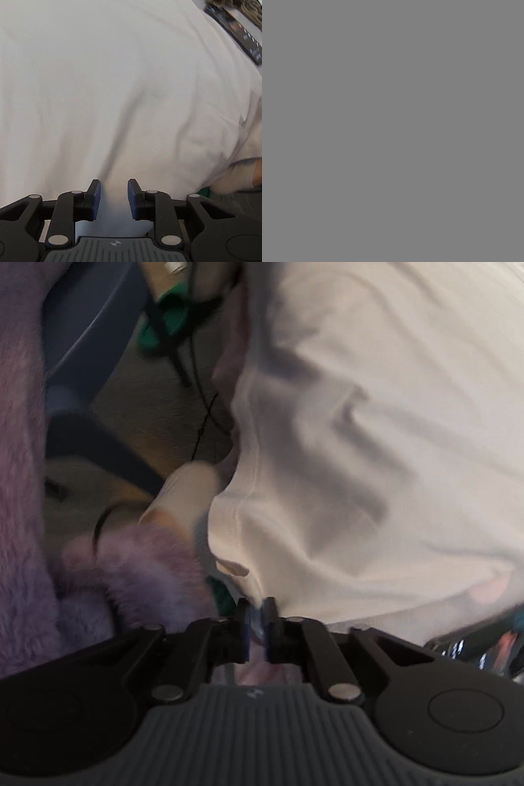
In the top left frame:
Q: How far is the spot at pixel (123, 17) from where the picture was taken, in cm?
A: About 25.3 centimeters.
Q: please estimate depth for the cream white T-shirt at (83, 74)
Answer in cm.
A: About 20.2 centimeters.
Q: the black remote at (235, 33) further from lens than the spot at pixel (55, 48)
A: Yes.
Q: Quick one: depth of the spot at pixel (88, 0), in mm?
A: About 259 millimeters.
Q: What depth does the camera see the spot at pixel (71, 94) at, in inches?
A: About 7.5 inches.
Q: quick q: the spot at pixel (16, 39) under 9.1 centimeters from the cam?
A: No.
